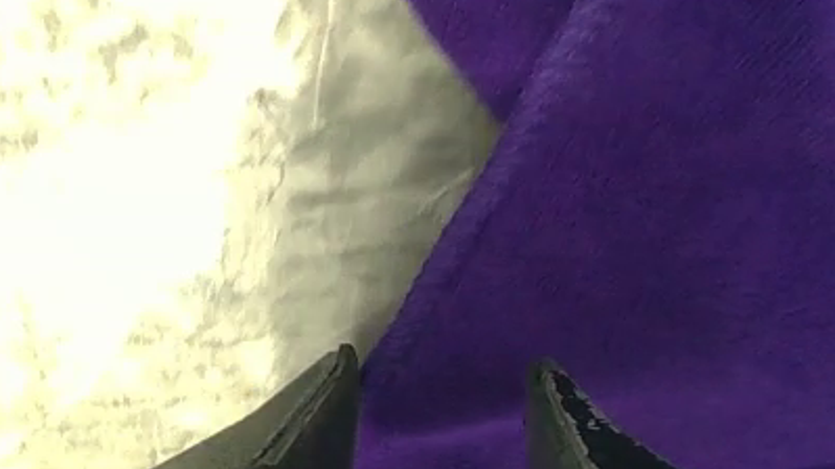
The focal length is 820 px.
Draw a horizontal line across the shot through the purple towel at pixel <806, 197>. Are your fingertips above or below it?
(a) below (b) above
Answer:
(a) below
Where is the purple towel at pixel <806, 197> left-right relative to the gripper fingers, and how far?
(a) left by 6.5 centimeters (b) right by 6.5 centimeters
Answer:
(b) right by 6.5 centimeters
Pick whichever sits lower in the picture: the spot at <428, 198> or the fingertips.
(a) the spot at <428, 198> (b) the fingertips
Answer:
(b) the fingertips
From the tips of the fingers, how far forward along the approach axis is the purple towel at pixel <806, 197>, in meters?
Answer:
0.023 meters
